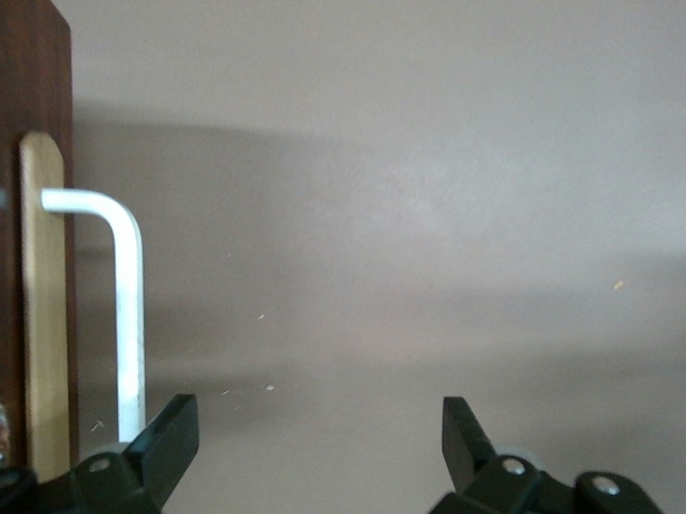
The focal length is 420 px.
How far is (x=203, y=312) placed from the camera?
0.990 feet

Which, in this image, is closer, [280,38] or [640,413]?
[280,38]

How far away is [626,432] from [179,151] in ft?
1.469

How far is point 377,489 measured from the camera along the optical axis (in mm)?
331

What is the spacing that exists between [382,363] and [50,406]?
0.227 m

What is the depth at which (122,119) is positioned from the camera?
288mm

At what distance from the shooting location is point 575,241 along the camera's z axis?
1.175ft

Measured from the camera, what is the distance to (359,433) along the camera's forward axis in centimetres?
32.7

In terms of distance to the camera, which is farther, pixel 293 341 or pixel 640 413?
pixel 640 413

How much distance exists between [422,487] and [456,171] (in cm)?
25.9

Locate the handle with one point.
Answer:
(129,311)

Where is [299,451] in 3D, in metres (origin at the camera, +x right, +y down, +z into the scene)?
(-0.036, 0.146, 0.318)

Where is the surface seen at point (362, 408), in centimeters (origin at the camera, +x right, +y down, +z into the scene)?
(1.3, 11.6, 32.7)

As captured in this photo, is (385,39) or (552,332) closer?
(385,39)

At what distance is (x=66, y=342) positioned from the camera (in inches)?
6.15

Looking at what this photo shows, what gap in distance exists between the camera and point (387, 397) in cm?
33.0

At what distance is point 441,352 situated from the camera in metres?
0.338

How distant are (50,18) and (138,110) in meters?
0.122
